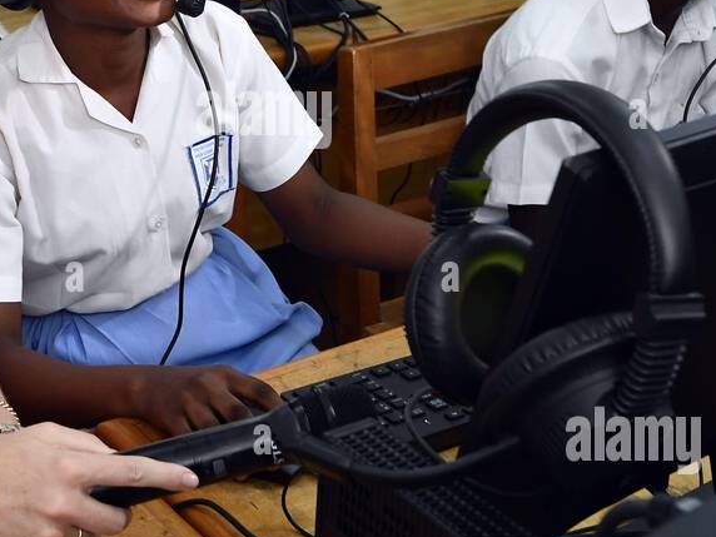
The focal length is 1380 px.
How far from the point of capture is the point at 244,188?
2.21 metres

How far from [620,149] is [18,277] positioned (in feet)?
3.08

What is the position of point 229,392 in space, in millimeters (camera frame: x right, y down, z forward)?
(-111, 107, 1200)

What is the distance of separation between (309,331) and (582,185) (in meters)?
1.01

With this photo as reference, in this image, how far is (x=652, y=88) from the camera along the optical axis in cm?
191

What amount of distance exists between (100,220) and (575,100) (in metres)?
0.97

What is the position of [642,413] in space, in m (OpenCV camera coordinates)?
(0.14, 0.07, 0.69)

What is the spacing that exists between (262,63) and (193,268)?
0.92 ft

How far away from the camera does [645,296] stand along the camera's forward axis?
65cm

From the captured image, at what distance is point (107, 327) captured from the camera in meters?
1.57

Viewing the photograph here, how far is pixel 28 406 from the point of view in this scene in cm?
138

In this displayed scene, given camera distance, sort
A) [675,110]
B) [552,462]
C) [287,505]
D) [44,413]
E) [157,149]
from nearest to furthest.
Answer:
[552,462]
[287,505]
[44,413]
[157,149]
[675,110]

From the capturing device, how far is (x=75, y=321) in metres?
1.58

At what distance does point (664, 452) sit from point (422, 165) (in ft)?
6.77

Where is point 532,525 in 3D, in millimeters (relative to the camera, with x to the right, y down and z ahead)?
(102, 150, 832)

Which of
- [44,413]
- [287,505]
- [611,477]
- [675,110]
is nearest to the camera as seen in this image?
[611,477]

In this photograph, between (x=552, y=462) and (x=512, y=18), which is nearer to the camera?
(x=552, y=462)

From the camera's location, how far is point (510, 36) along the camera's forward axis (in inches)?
73.3

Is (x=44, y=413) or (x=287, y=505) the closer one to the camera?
(x=287, y=505)

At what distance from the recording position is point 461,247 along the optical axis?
2.52 feet

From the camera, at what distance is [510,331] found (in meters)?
0.73

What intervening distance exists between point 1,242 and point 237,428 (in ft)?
1.88
